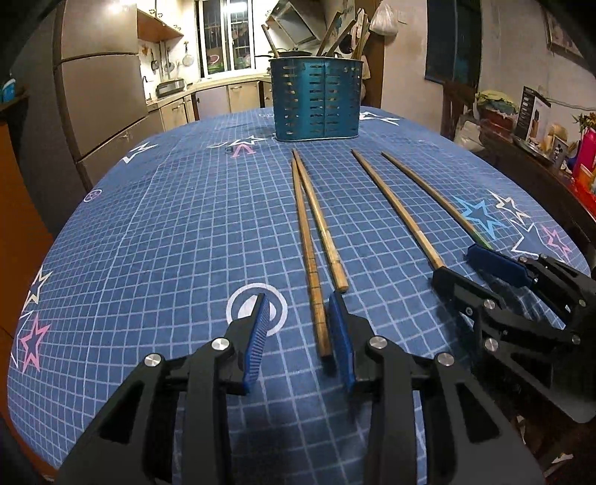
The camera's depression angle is 43 degrees.
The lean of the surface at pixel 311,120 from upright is 3 degrees.
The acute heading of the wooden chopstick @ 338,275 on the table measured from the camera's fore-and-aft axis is 11 degrees.
